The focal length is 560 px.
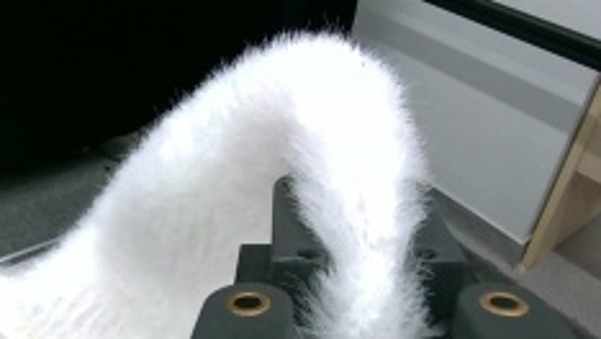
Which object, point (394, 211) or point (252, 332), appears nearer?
point (252, 332)

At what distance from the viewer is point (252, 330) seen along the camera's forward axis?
0.065 m

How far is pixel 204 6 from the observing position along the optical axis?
1.467 m

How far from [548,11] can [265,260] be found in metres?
1.298

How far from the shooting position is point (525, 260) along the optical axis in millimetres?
1459

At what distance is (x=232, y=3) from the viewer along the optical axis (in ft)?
4.976

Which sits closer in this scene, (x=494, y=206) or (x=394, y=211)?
(x=394, y=211)

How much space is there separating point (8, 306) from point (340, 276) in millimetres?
169

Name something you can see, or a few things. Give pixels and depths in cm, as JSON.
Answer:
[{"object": "fur", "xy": [358, 258], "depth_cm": 8.5}]

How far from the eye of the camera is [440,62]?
1.468m

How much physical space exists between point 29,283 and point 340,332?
167 mm

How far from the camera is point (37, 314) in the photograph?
0.200 metres

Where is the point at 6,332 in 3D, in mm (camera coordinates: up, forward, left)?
(-60, 201, 107)

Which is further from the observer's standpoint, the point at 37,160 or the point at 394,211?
the point at 37,160

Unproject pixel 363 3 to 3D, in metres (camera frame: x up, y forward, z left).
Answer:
(0.471, 1.595, -0.178)

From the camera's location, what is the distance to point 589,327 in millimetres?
1328

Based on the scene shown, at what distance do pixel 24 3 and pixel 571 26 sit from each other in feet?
3.813

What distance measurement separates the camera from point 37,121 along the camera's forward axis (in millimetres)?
1361
